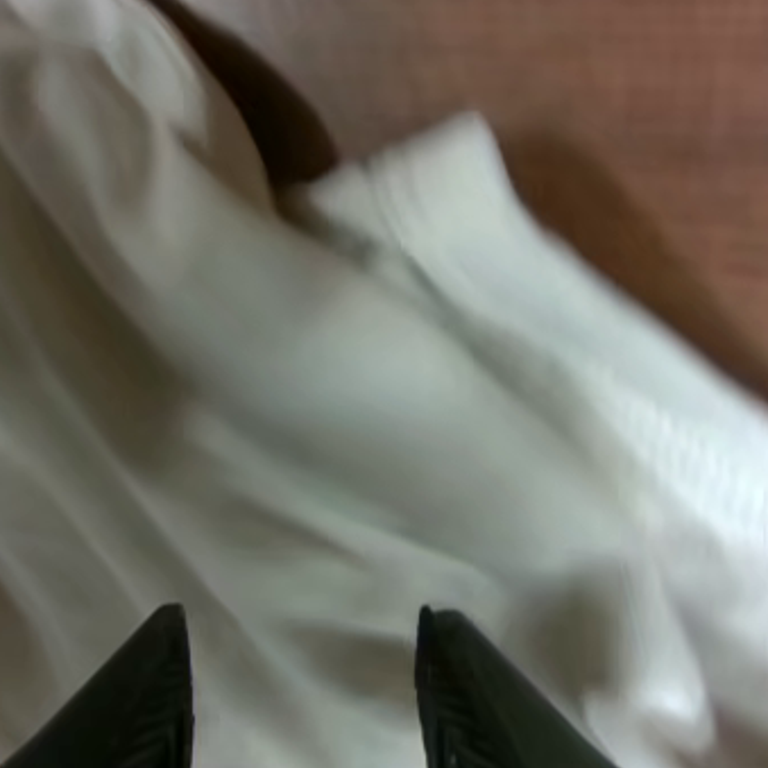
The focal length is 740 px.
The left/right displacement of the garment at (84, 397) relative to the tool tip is 0.045 meters to the left.
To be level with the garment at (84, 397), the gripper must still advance 0.053 meters.
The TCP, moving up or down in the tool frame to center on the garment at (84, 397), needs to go 0.009 meters up.
